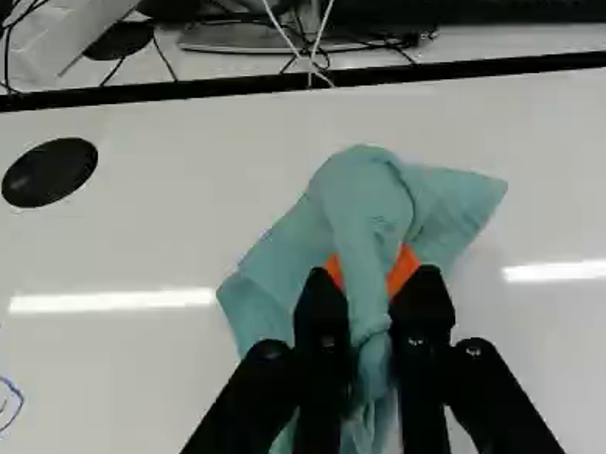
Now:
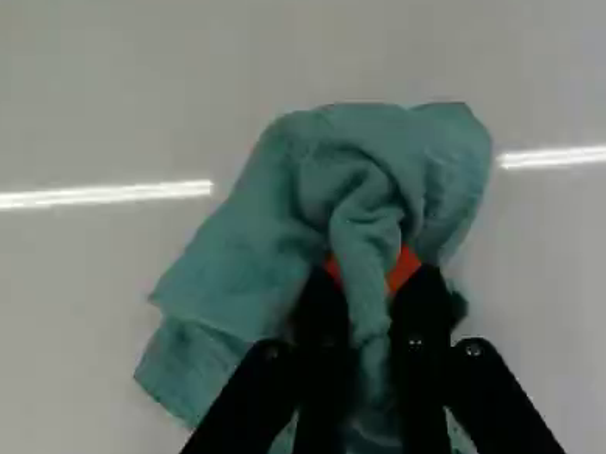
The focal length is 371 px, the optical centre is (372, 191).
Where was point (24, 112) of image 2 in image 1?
[109, 257]
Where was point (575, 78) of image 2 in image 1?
[548, 240]
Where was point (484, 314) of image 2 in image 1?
hidden
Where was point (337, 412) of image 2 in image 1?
on the gripper
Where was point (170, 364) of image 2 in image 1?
out of view
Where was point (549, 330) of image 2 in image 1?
out of view
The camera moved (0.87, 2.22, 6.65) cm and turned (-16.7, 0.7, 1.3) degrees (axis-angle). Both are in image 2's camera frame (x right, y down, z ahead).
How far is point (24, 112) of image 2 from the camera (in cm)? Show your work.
Same point in image 1: (109, 257)
Lens distortion: too large to triangulate
Depth by eye ≈ 24.7 cm
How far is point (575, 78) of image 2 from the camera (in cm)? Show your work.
Same point in image 1: (548, 240)
Lens distortion: small
Corrected for the turn = (548, 240) rotated by (16.7, -0.7, -1.3) degrees = (543, 127)
Disparity in y = 127 - 78 = 49 px
Pixels from centre = 127 - 191 = -64 px
Depth = (focal length * move down - pixels from centre * move ahead) / disparity = (371 * 2.22 - (-64) * 6.65) / 49 = (823.62 - (-425.6)) / 49 = 1249.22 / 49 = 25.5 cm
